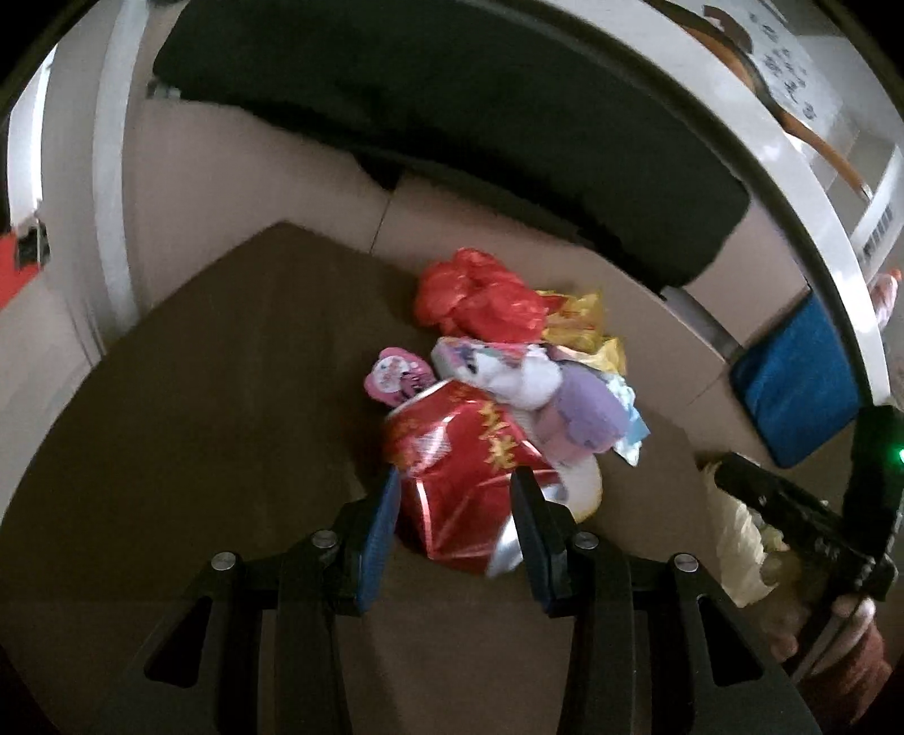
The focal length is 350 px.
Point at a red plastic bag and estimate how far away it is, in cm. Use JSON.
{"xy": [469, 294], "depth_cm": 26.1}
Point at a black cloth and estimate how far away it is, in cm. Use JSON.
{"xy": [516, 108], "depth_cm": 20.5}
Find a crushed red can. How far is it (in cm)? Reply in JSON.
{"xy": [456, 445], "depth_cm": 16.6}
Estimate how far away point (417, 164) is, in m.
0.25
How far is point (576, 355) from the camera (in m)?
0.34
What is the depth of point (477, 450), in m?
0.17
